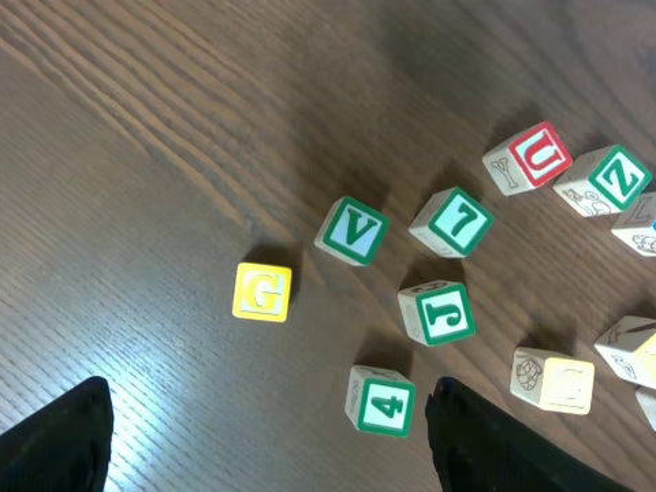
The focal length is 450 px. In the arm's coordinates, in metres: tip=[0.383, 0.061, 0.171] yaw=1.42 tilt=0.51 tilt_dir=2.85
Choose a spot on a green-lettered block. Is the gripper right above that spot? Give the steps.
Green-lettered block: pixel (353, 230)
Going straight down, the gripper lands at: (244, 322)
Gap right in the picture ≈ 0.061 m
Gap up in the picture ≈ 0.052 m
Picture right, in the arm's axes = (cos(yaw), sin(yaw)) = (cos(1.42), sin(1.42)) = (0.150, 0.989)
Picture up, in the arm's axes = (-sin(yaw), cos(yaw)) = (-0.989, 0.150)
Move = gap right × picture right + gap up × picture up = 0.061 × (0.150, 0.989) + 0.052 × (-0.989, 0.150) = (-0.042, 0.068) m
New position = tip + move = (0.383, 0.061) + (-0.042, 0.068) = (0.341, 0.129) m
Length of the move = √((-0.042)² + 0.068²) = 0.080 m
Lined up (within 0.02 m)? 0.080 ≥ 0.02, so no
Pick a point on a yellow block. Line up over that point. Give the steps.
Yellow block: pixel (261, 291)
Going straight down, the gripper lands at: (244, 322)
Gap right in the picture ≈ 0.010 m
Gap up in the picture ≈ 0.017 m
Picture right, in the arm's axes = (cos(yaw), sin(yaw)) = (cos(1.42), sin(1.42)) = (0.150, 0.989)
Picture up, in the arm's axes = (-sin(yaw), cos(yaw)) = (-0.989, 0.150)
Move = gap right × picture right + gap up × picture up = 0.010 × (0.150, 0.989) + 0.017 × (-0.989, 0.150) = (-0.015, 0.012) m
New position = tip + move = (0.383, 0.061) + (-0.015, 0.012) = (0.368, 0.073) m
Length of the move = √((-0.015)² + 0.012²) = 0.019 m
Lined up before moving (within 0.02 m)? 0.019 < 0.02, so yes
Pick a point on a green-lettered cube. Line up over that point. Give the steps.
Green-lettered cube: pixel (380, 394)
Going straight down, the gripper lands at: (244, 322)
Gap right in the picture ≈ 0.077 m
Gap up in the picture ≈ -0.040 m
Picture right, in the arm's axes = (cos(yaw), sin(yaw)) = (cos(1.42), sin(1.42)) = (0.150, 0.989)
Picture up, in the arm's axes = (-sin(yaw), cos(yaw)) = (-0.989, 0.150)
Move = gap right × picture right + gap up × picture up = 0.077 × (0.150, 0.989) + (-0.040) × (-0.989, 0.150) = (0.051, 0.070) m
New position = tip + move = (0.383, 0.061) + (0.051, 0.070) = (0.434, 0.131) m
Length of the move = √(0.051² + 0.070²) = 0.087 m
Lined up before moving (within 0.02 m)? 0.087 ≥ 0.02, so no
